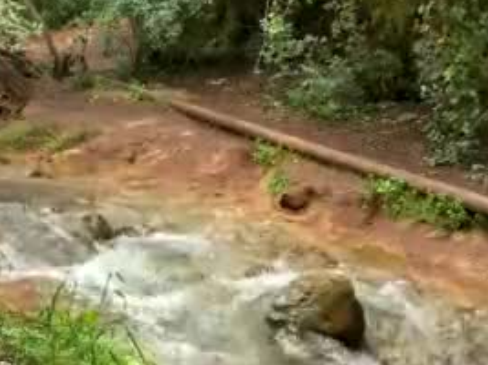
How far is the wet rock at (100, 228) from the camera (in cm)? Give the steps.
Endpoints: (86, 213), (109, 240)
Real size ≈ 31.2 cm
Apparent size = √((109 − 86)² + (240 − 213)²) = 35 px
Focal length ≈ 980 px
Distance from the camera = focal length × real size ÷ apparent size = 980 × 31.2 ÷ 35 = 873.6 cm
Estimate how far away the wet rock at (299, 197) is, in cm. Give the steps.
Endpoints: (277, 205), (318, 192)
Real size ≈ 39.5 cm
Apparent size = √((318 − 277)² + (205 − 192)²) = 43 px
Distance from the camera = focal length × real size ÷ apparent size = 980 × 39.5 ÷ 43 = 900.2 cm
